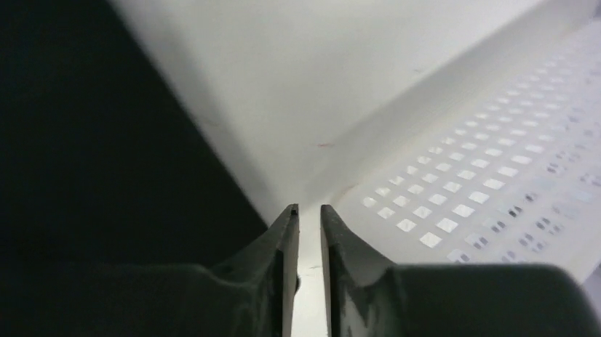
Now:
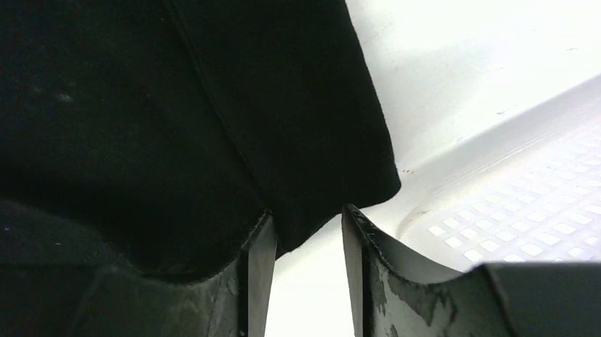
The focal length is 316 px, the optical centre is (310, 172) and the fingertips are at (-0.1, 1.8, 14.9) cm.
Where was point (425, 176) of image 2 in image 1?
[346, 148]
